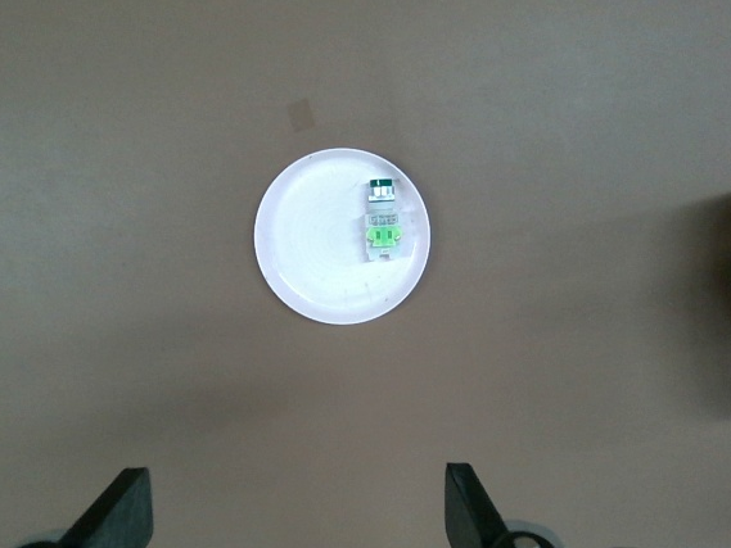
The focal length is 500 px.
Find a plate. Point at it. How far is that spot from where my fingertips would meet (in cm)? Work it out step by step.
Where the fingertips would meet: pixel (301, 475), depth ≈ 16.4 cm
Plate: pixel (310, 223), depth ≈ 53.8 cm
Forward = object depth - fingertip depth = 53.8 - 16.4 = 37.4 cm
Right of the fingertips ≈ -1.4 cm
Down from the fingertips ≈ -13.1 cm
Straight-line distance = sqrt(forward^2 + right^2 + down^2) = sqrt(37.4^2 + (-1.4)^2 + (-13.1)^2) = 39.7 cm
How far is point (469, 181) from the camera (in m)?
0.529
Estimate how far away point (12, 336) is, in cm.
56.6
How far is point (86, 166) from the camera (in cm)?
53.7
